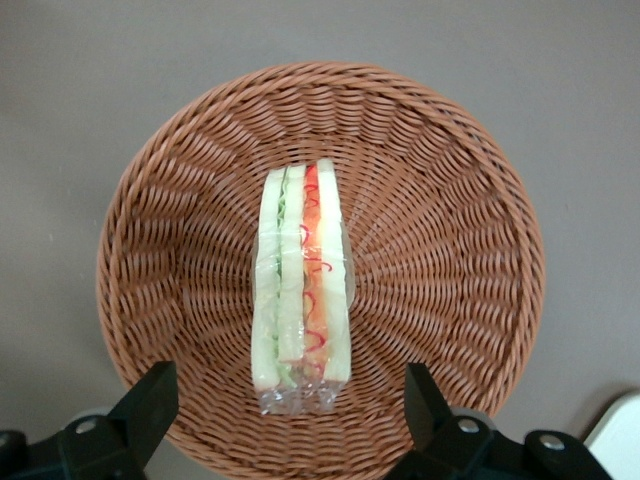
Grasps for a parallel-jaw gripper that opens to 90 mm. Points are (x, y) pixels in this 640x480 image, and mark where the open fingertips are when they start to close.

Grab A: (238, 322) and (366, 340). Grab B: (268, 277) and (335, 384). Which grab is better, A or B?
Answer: A

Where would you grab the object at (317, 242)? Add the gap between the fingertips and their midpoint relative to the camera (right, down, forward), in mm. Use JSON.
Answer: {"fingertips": [[222, 303], [377, 285]], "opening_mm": 84, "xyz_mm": [-12, 26, 208]}

